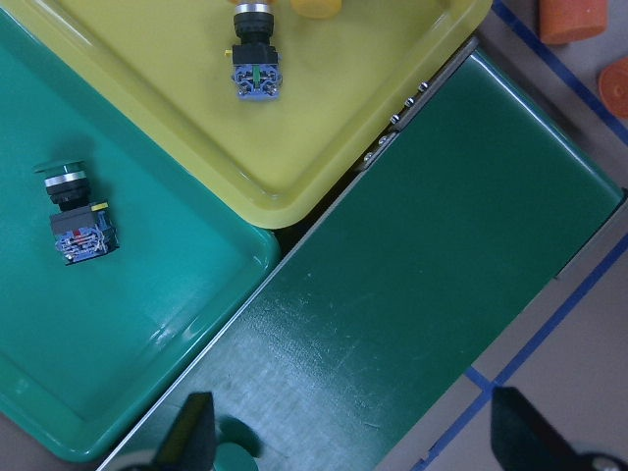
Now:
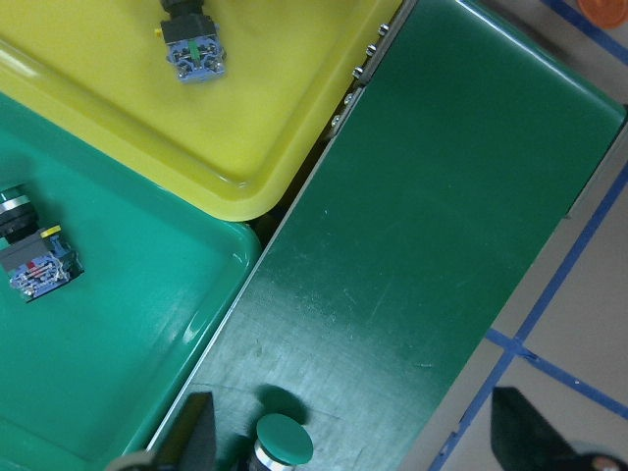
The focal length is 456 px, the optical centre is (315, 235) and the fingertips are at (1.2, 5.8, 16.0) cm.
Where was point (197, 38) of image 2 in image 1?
[261, 65]
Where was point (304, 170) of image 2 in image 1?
[331, 194]
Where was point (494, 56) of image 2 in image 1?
[513, 125]
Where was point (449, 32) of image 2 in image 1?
[479, 98]
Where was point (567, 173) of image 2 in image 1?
[562, 239]
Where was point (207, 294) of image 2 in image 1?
[221, 291]
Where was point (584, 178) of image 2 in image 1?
[576, 247]
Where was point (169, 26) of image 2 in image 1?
[238, 49]
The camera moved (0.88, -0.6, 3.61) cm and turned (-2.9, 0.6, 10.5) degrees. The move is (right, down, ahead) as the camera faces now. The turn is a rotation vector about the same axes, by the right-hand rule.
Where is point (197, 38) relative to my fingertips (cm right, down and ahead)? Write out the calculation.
Match in image 1: (261, 65)
Lens distortion: small
Without the rotation = (261, 65) rotated by (2.9, -0.6, -10.5) degrees = (222, 52)
Disparity in x = 222 - 197 = 25 px
Pixels from centre = 222 - 315 = -93 px
Depth = (focal length * move right - pixels from centre * move ahead) / disparity = (456 * 0.88 - (-93) * 3.61) / 25 = (401.28 - (-335.73)) / 25 = 737.01 / 25 = 29.5 cm
Right of the camera = (x - centre x) * depth / focal length = (197 - 315) * 29.5 / 456 = -7.6 cm
Down from the camera = (y - centre y) * depth / focal length = (38 - 235) * 29.5 / 456 = -12.7 cm
From the fingertips = (right, down, depth) - fingertips = (-7.6, -12.7, 29.5) - (1.2, 5.8, 16.0) = (-8.8, -18.5, 13.5) cm
If I closed now, would that point be between the fingertips? no
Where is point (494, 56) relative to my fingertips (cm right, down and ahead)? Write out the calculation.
Match in image 1: (513, 125)
Lens distortion: small, but the parallax is too slight for a reliable depth
Depth by eye: about 27.3 cm
Right of the camera = (x - centre x) * depth / focal length = (494 - 315) * 27.3 / 456 = 10.7 cm
Down from the camera = (y - centre y) * depth / focal length = (56 - 235) * 27.3 / 456 = -10.7 cm
From the fingertips = (right, down, depth) - fingertips = (10.7, -10.7, 27.3) - (1.2, 5.8, 16.0) = (9.5, -16.5, 11.3) cm
If I closed now, would that point be between the fingertips? no
